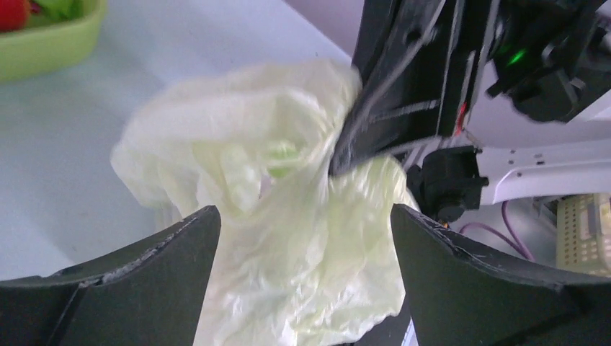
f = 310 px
Prompt: Should the jaws be shifted right to match up with the lime-green tray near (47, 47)? (Y/N)
Response: N

Prompt: By how much, and which way, is the bag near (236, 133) off to the side of the gripper in cm?
Response: Just about 3.8 cm left.

